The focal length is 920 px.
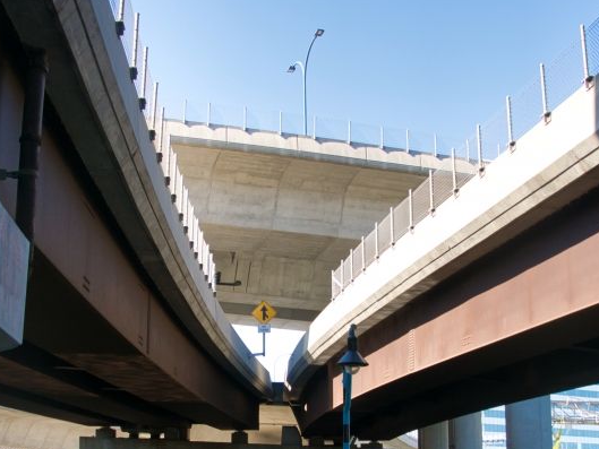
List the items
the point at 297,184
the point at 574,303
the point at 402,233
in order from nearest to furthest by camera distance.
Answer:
the point at 574,303, the point at 402,233, the point at 297,184

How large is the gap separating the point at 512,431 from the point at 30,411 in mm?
14633

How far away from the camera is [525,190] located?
1226 centimetres

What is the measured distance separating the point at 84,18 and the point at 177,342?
1262 cm

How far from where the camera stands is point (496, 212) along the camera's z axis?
13.1 metres

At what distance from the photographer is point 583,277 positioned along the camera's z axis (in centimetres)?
1214

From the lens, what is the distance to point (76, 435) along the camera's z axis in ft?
234

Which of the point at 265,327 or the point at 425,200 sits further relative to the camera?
the point at 265,327

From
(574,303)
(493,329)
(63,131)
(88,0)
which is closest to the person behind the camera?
(88,0)

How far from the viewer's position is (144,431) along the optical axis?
3801 cm

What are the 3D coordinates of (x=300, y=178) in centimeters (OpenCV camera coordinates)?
(3, -183, 3735)

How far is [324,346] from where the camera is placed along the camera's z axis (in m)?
22.8

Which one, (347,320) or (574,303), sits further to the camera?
(347,320)

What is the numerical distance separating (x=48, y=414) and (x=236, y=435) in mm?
11066

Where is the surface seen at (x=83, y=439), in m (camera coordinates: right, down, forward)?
(-8.63, 8.59, 35.81)

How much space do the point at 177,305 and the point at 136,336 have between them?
2.66 metres

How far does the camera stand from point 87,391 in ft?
73.2

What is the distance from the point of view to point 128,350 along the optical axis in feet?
50.5

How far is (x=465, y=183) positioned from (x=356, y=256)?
687 cm

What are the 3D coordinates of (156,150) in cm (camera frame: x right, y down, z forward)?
(-203, -104, 1314)

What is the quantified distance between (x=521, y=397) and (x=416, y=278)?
6.39 m

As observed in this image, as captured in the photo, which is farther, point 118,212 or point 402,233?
point 402,233

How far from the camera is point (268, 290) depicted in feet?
134
